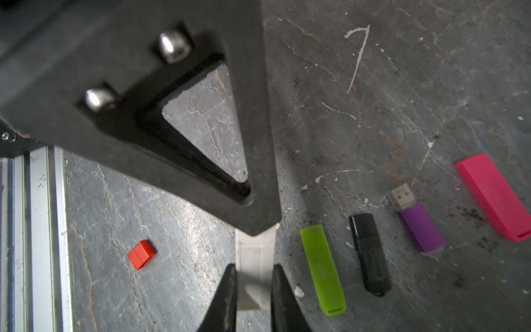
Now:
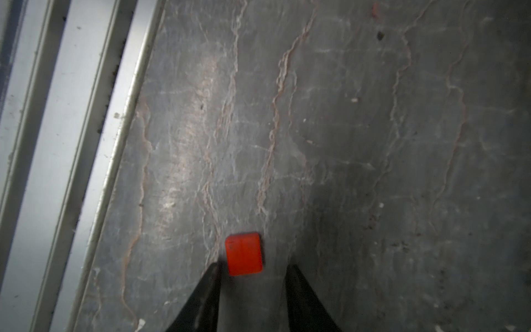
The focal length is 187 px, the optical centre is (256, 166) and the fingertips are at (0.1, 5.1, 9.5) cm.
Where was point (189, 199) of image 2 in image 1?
[108, 248]
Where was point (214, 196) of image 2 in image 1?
[118, 237]
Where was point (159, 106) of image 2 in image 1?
[79, 215]
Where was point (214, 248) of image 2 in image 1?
[130, 264]
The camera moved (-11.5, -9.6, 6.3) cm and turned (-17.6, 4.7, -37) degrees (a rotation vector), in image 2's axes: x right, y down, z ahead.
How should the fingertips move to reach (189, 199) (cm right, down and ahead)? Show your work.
Same point in image 1: (108, 248)
Lens distortion: small
Without the rotation = (108, 248) rotated by (17.6, -4.7, 37) degrees = (80, 79)
Shift in y = 79 - 199 = -120 px
Pixels from centre = 79 - 166 = -87 px
Depth = (focal length * move down - pixels from centre * move ahead) / shift = (187 * (-9.6) - (-87) * 6.3) / (-120) = (-1795.2 - (-548.1)) / (-120) = -1247.1 / (-120) = 10.4 cm
Right of the camera ≈ -3.8 cm
Down from the camera ≈ 1.7 cm
From the fingertips = (right, down, depth) - fingertips = (-3.8, 1.7, 10.4) - (0.1, 5.1, 9.5) = (-3.9, -3.4, 0.9) cm
Is that point where the fingertips would close? no
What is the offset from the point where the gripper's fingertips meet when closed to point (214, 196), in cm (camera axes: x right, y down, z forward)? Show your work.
Same point in image 1: (118, 237)
Lens distortion: small
Without the rotation = (118, 237) rotated by (17.6, -4.7, 37) degrees = (94, 75)
Shift in y = 75 - 196 = -121 px
Pixels from centre = 75 - 166 = -91 px
Depth = (focal length * move down - pixels from centre * move ahead) / shift = (187 * (-9.6) - (-91) * 6.3) / (-121) = (-1795.2 - (-573.3)) / (-121) = -1221.9 / (-121) = 10.1 cm
Right of the camera = (x - centre x) * depth / focal length = (214 - 256) * 10.1 / 187 = -2.3 cm
Down from the camera = (y - centre y) * depth / focal length = (196 - 166) * 10.1 / 187 = 1.6 cm
From the fingertips = (right, down, depth) - fingertips = (-2.3, 1.6, 10.1) - (0.1, 5.1, 9.5) = (-2.4, -3.5, 0.6) cm
Is that point where the fingertips would close? no
